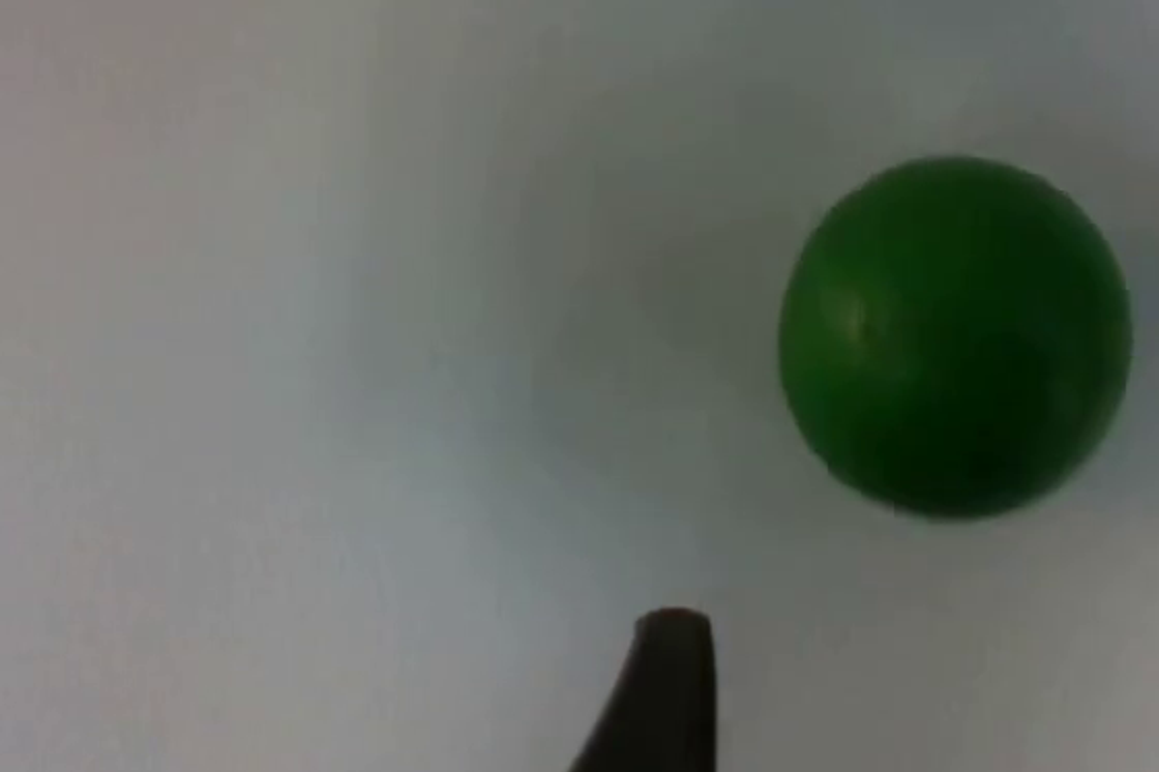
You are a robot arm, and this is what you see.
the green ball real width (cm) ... 4.2
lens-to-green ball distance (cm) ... 14.6
